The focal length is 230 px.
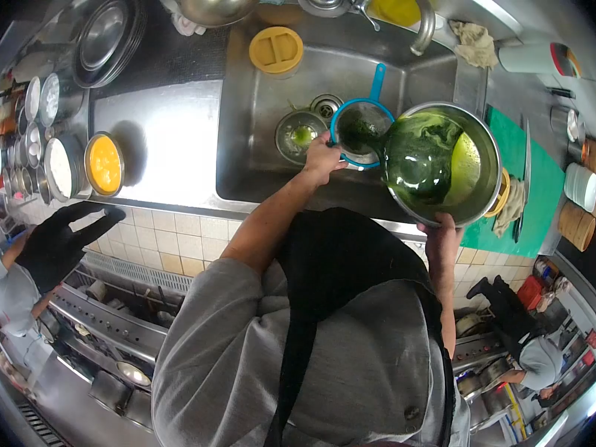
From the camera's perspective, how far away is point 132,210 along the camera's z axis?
1608 mm

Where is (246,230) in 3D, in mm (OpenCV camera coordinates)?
(-79, 11, 342)

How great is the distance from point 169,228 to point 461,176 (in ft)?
6.172

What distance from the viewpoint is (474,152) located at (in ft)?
1.264

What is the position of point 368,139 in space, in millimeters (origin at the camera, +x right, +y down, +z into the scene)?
(198, -237, 593)

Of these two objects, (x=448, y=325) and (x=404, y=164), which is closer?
(x=448, y=325)

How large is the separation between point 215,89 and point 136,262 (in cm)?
225.2

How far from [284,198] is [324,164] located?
0.122 metres

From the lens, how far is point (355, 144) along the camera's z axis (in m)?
0.600

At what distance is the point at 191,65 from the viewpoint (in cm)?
35.7

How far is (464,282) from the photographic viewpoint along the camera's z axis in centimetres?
202.0

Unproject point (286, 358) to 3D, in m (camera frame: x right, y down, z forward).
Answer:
(-0.009, 0.107, 0.158)

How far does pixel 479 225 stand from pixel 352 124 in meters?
0.466

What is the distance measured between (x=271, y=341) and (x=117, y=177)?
0.507m

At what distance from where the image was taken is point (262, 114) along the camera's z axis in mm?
699

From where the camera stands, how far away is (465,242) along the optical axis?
52.6cm

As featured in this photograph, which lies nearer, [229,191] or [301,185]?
[301,185]

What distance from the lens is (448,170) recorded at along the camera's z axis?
434 mm

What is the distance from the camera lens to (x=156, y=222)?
5.410 ft

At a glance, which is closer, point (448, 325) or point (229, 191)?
point (448, 325)

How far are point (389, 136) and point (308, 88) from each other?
39.2 centimetres
